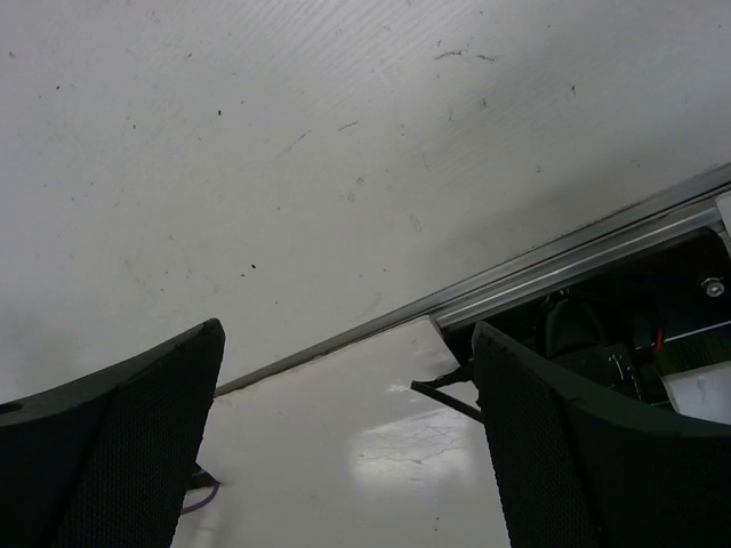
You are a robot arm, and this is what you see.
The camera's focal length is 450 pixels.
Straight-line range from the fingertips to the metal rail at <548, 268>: 22.7cm.
